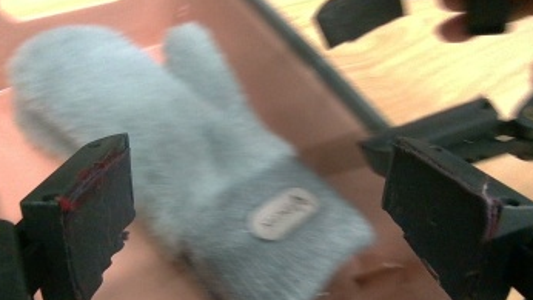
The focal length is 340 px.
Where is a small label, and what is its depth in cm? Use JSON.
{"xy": [285, 211], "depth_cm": 15.6}
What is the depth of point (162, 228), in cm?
15.5
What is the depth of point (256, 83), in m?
0.237
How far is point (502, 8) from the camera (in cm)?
14.4
